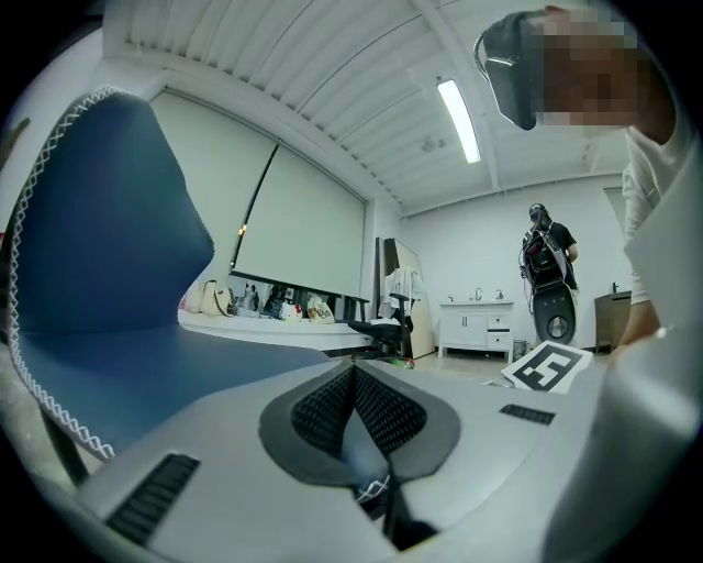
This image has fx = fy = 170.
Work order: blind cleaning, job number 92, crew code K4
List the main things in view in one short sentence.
A blue chair with white stitching, a black office chair, a white cabinet, window blinds, two people and a card with a black-and-white marker are in view.

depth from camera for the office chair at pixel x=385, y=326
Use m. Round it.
1.5 m

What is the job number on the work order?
92

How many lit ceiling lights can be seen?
One

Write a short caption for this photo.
Fisheye view of a white room

